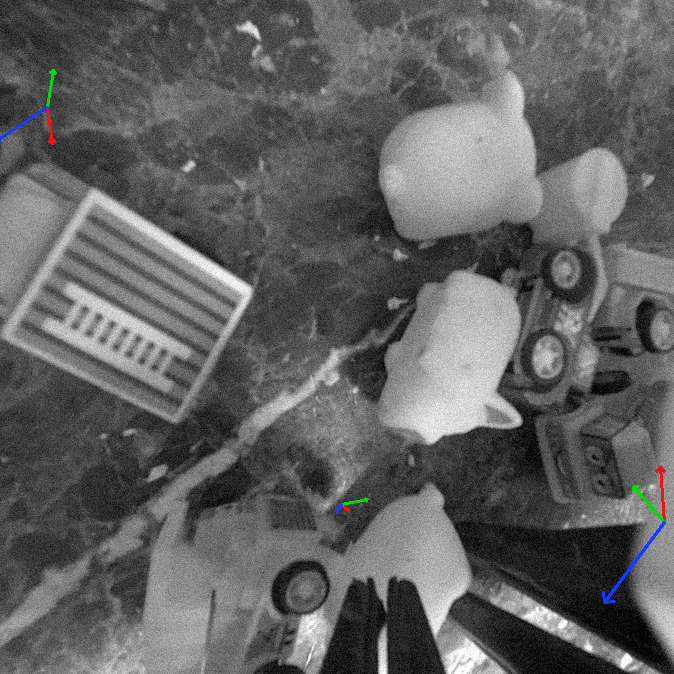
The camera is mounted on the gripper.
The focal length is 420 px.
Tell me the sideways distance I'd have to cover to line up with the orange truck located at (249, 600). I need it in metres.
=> left 0.029 meters
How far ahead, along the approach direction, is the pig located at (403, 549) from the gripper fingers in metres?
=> 0.017 meters
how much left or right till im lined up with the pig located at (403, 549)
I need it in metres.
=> right 0.005 meters
